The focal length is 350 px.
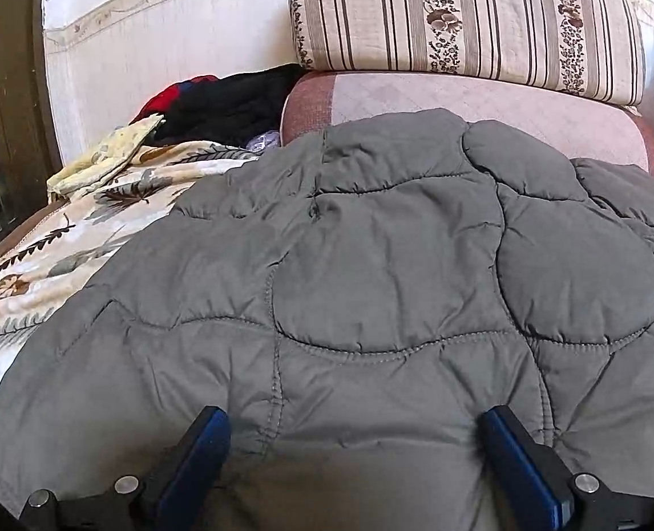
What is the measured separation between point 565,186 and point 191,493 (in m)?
0.23

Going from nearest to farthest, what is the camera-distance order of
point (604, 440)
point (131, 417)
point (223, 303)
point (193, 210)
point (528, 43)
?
point (604, 440), point (131, 417), point (223, 303), point (193, 210), point (528, 43)

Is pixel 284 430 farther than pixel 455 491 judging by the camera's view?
Yes

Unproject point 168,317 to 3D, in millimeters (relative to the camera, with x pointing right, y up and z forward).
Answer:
(-66, -20, 134)

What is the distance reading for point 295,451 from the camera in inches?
3.72

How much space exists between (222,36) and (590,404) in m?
1.01

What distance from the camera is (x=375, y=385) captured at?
10.4cm

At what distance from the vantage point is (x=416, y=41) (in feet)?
1.74

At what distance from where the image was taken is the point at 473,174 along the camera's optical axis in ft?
0.56

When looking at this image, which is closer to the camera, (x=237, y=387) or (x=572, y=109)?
(x=237, y=387)

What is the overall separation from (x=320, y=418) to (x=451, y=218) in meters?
0.10

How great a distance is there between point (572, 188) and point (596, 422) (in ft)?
0.48

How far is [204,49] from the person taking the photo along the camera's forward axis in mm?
776

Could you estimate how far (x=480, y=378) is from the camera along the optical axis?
100mm

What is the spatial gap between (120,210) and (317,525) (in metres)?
0.58

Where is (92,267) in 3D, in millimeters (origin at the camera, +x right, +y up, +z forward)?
(-252, 7, 317)

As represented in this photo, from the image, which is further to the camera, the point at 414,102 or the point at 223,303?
the point at 414,102

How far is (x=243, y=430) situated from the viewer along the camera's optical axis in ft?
0.33

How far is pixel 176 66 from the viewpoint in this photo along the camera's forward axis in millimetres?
806

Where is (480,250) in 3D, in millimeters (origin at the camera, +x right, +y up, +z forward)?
(61, 7, 130)

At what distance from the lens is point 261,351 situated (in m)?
0.12

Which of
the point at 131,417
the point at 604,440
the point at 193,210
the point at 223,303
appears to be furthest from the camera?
the point at 193,210

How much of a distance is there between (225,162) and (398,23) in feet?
1.31
